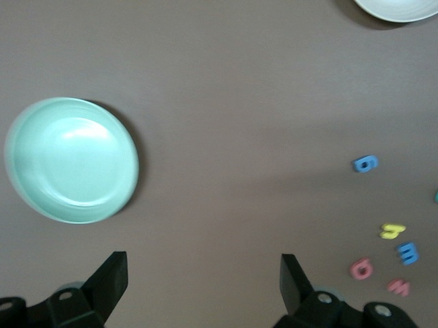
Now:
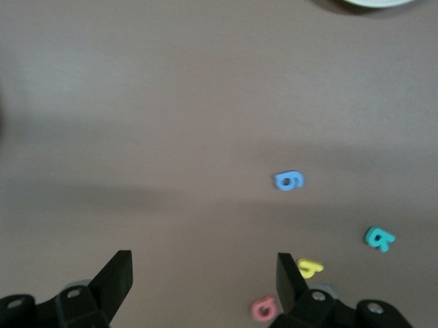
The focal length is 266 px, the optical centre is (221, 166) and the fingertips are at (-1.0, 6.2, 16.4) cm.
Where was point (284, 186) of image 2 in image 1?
[363, 169]
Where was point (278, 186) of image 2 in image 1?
[358, 169]
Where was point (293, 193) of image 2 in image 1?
[370, 172]
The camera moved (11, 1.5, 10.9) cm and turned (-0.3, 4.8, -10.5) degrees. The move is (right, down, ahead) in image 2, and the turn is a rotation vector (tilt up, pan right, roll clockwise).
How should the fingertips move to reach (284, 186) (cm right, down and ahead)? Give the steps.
In image 1: (363, 169)
Lens distortion: small
Corrected for the turn = (363, 169) rotated by (0.3, -4.8, 10.5) degrees = (333, 190)
Parallax in x = 333 − 284 = 49 px
Pixels from centre = 333 − 221 = 112 px
Depth = (focal length × move right − pixels from centre × move ahead) / parallax = (266 × 11 − 112 × 10.9) / 49 = (2926 − 1220.8) / 49 = 1705.2 / 49 = 34.8 cm
Right of the camera = (x − centre x) × depth / focal length = (284 − 221) × 34.8 / 266 = 8.2 cm
Down from the camera = (y − centre y) × depth / focal length = (186 − 166) × 34.8 / 266 = 2.6 cm
From the fingertips = (right, down, depth) − fingertips = (8.2, 2.6, 34.8) − (-1.0, 6.2, 16.4) = (9.2, -3.6, 18.4) cm
Between the fingers? no
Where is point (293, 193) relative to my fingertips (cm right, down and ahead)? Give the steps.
In image 1: (370, 172)
Lens distortion: small
Corrected for the turn = (370, 172) rotated by (0.3, -4.8, 10.5) degrees = (339, 194)
Parallax in x = 339 − 293 = 46 px
Pixels from centre = 339 − 221 = 118 px
Depth = (focal length × move right − pixels from centre × move ahead) / parallax = (266 × 11 − 118 × 10.9) / 46 = (2926 − 1286.2) / 46 = 1639.8 / 46 = 35.6 cm
Right of the camera = (x − centre x) × depth / focal length = (293 − 221) × 35.6 / 266 = 9.6 cm
Down from the camera = (y − centre y) × depth / focal length = (193 − 166) × 35.6 / 266 = 3.6 cm
From the fingertips = (right, down, depth) − fingertips = (9.6, 3.6, 35.6) − (-1.0, 6.2, 16.4) = (10.6, -2.6, 19.2) cm
Between the fingers? no
